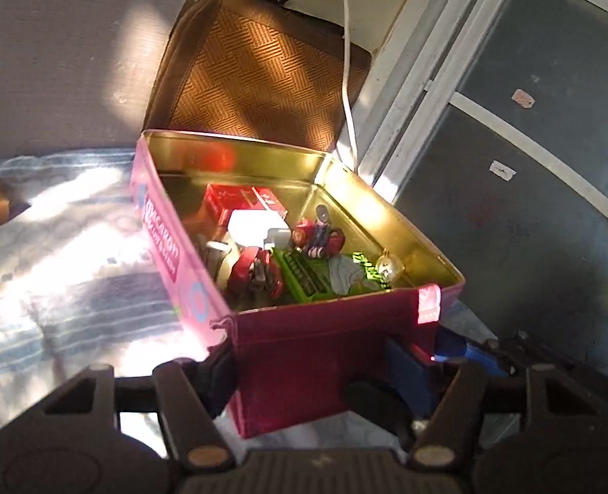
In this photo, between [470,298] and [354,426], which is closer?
[354,426]

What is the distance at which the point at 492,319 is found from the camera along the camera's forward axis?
1.805 feet

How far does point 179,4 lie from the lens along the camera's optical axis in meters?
0.351

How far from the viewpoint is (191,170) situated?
0.480 meters

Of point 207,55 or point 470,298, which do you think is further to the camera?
point 470,298

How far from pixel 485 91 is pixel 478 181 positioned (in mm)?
146

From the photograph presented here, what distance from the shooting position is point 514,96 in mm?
482

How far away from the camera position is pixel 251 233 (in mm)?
409

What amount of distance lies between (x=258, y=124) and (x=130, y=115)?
19.6 centimetres

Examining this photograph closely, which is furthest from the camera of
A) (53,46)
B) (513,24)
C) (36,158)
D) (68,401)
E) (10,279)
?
(513,24)

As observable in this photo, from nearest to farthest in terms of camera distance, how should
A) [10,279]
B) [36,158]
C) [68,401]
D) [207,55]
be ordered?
1. [68,401]
2. [10,279]
3. [36,158]
4. [207,55]

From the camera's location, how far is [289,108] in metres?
0.548

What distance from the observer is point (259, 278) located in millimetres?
346

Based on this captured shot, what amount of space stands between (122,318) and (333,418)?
181 mm

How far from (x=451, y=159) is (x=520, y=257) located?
0.191 meters

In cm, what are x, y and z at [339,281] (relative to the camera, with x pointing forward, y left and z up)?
(38.5, -3.5, -3.5)

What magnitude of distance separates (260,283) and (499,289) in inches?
15.55

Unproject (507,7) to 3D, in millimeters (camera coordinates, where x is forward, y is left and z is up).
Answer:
(459, -319, 386)

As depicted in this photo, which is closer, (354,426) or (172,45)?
(354,426)

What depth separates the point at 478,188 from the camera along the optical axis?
21.52 inches

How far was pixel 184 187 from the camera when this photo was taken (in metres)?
0.463

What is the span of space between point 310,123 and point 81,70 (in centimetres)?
36.9

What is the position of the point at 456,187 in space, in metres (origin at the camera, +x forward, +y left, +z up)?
(0.574, -0.242, 0.097)
